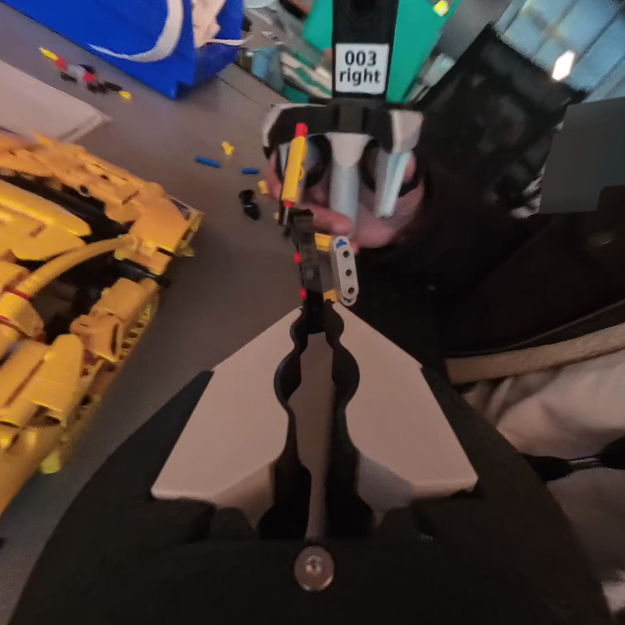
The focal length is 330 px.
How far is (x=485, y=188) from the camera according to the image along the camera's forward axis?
1.057 metres

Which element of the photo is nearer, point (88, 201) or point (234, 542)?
point (234, 542)

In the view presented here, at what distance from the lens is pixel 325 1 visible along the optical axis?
1.105 metres

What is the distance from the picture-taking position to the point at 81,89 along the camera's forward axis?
34.8 centimetres

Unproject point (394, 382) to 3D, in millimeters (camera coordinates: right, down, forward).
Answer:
(23, 20, 89)

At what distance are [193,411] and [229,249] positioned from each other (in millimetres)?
228

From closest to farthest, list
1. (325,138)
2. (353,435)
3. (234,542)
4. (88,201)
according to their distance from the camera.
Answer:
1. (234,542)
2. (353,435)
3. (88,201)
4. (325,138)

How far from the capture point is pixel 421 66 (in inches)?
45.94

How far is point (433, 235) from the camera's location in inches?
13.41

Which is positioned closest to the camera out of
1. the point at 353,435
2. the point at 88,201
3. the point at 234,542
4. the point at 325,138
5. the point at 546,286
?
the point at 234,542

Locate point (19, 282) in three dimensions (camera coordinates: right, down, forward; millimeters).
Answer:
(-104, -9, 123)

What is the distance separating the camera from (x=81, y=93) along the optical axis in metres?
0.343

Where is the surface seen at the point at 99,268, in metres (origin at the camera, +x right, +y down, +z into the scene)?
(-0.106, -0.020, 0.171)

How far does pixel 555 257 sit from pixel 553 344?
8.1 centimetres

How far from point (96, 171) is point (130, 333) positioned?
0.354 ft

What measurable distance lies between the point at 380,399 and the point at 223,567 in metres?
0.050

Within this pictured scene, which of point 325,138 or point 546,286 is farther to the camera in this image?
point 546,286

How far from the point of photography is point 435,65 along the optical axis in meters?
5.004

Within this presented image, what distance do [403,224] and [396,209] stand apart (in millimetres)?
35

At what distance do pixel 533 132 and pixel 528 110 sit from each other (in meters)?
0.075

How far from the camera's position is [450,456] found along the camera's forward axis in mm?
68

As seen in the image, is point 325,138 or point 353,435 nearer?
point 353,435

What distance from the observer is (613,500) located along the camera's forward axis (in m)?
0.209
